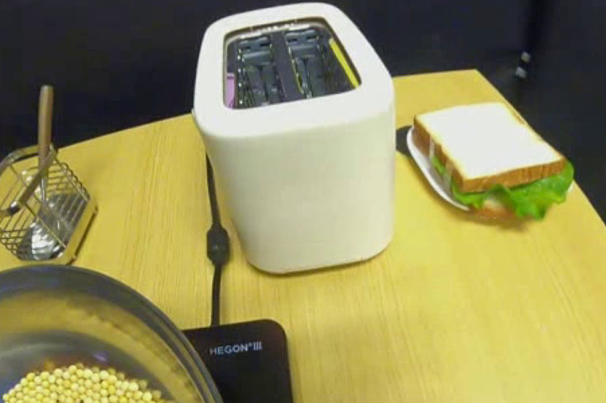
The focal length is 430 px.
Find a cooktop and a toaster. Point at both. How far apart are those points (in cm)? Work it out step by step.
Cooktop: at (247, 380), depth ≈ 24.4 cm
Toaster: at (297, 139), depth ≈ 22.8 cm
Gap in the image plane ≈ 15.9 cm
Depth gap = 24.4 - 22.8 = 1.6 cm
Distance = √(gap in the image plane² + depth gap²) = √(15.9² + 1.6²) = 16.0 cm
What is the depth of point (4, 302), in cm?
23.3
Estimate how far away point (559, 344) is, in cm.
23.9
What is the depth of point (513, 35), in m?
0.629
